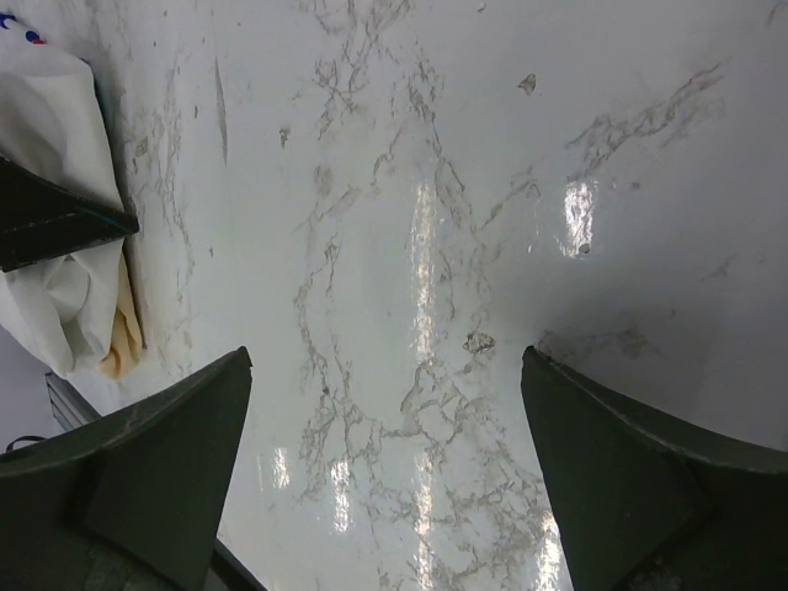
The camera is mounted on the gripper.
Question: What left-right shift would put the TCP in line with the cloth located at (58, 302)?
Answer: left by 24.1 cm

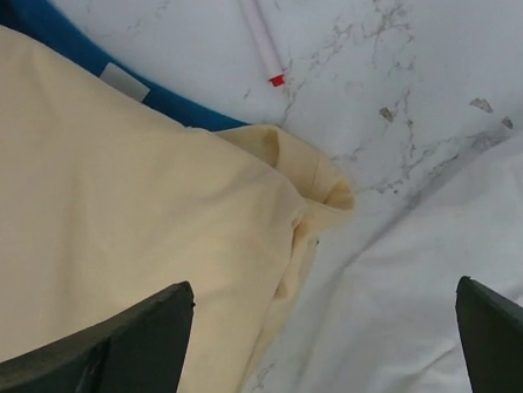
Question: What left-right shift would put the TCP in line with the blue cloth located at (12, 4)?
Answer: left by 17.6 cm

